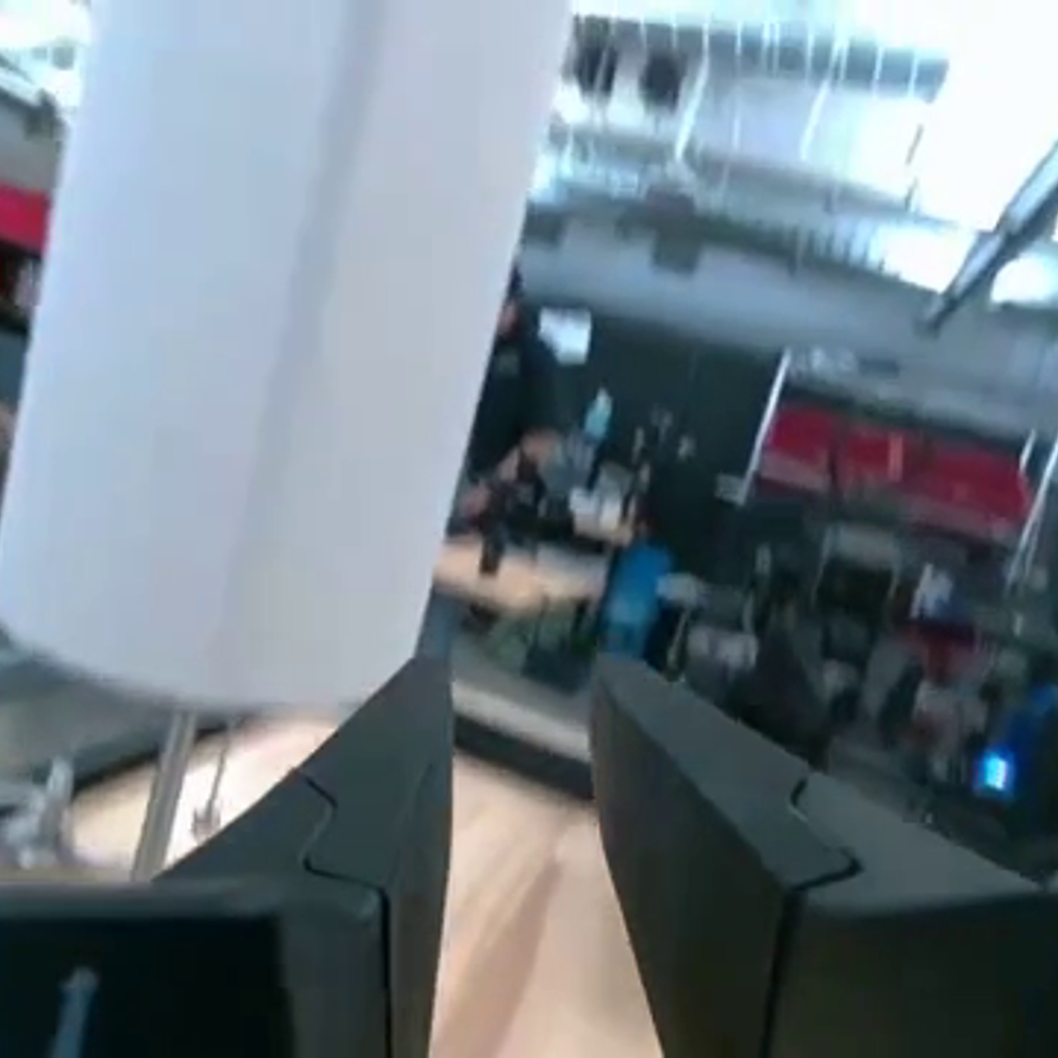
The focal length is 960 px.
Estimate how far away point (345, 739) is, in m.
0.08
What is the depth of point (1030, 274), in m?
3.95
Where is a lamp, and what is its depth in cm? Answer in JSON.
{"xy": [274, 324], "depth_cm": 27.7}
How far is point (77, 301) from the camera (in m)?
0.29
